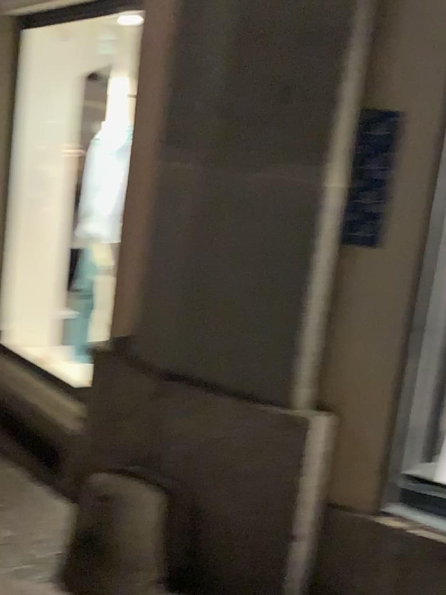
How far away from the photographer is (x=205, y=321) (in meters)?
3.30

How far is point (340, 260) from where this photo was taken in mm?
3177

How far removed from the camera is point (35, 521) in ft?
12.8

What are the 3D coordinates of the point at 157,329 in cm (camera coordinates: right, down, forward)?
(-24, 12, 346)

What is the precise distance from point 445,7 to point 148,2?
111cm

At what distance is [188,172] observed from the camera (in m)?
3.36

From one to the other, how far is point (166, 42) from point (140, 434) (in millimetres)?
1443

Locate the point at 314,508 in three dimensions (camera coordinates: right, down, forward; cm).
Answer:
(32, 75, 322)

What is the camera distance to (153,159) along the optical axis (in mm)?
3413

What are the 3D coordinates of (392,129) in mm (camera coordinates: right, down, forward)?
(565, -557, 3097)

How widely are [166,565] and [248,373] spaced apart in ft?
2.49

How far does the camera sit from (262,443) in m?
3.31

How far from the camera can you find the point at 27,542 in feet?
12.0

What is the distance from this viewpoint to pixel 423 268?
3118 mm

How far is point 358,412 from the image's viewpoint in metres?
3.19
